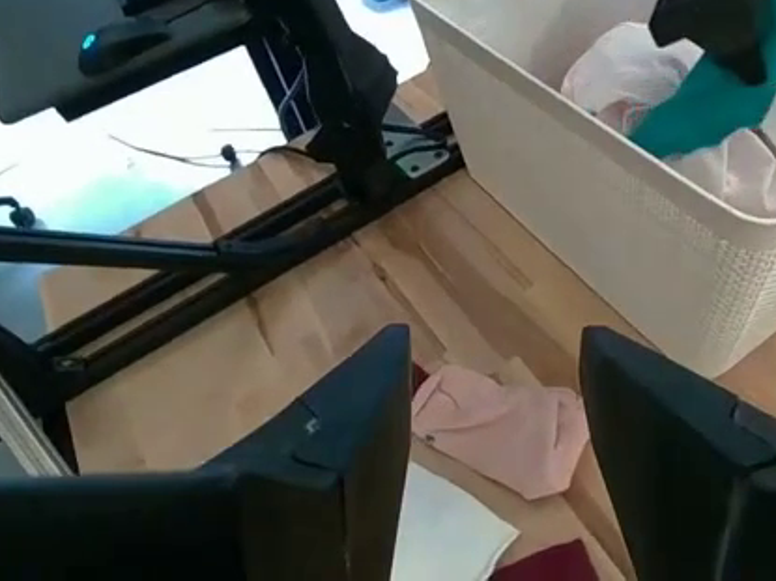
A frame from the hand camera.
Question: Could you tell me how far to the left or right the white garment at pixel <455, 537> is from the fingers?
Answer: left by 10 millimeters

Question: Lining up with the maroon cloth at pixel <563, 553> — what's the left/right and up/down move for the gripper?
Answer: right by 64 millimeters, then down by 286 millimeters

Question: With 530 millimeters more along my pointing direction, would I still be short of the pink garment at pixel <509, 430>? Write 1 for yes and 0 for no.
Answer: 0

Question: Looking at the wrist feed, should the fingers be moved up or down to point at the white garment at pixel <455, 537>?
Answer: down

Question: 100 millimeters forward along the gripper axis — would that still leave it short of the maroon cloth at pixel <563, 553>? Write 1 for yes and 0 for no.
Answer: 1

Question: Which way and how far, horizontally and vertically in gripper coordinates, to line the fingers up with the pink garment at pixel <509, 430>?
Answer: right by 32 millimeters, then down by 240 millimeters

